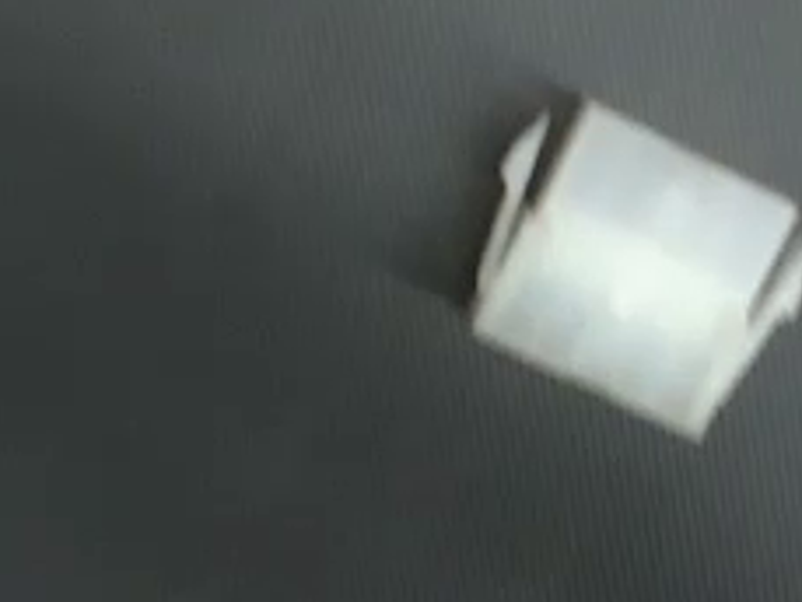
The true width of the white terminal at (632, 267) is 30 millimetres.
